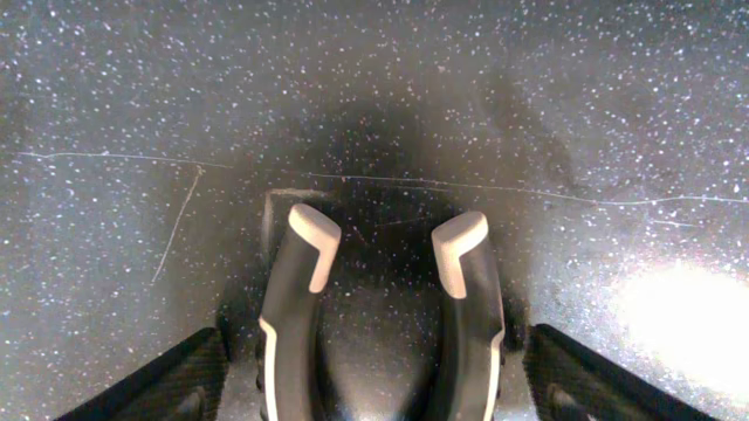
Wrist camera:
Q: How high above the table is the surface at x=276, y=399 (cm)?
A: approx. 1.5 centimeters
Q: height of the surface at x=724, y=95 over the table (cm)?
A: approx. 0.0 centimeters
